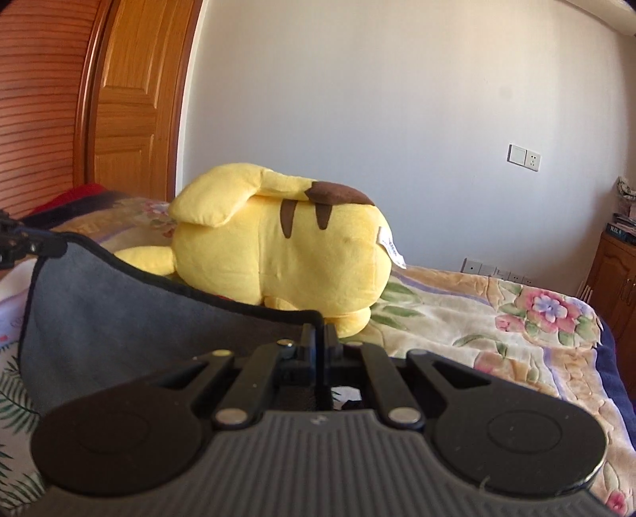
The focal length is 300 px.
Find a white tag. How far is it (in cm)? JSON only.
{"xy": [392, 249], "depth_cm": 42.4}
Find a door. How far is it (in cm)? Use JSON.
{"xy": [131, 100], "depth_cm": 113.2}
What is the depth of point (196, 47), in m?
1.363
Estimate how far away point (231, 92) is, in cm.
140.8
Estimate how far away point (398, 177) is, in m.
1.295
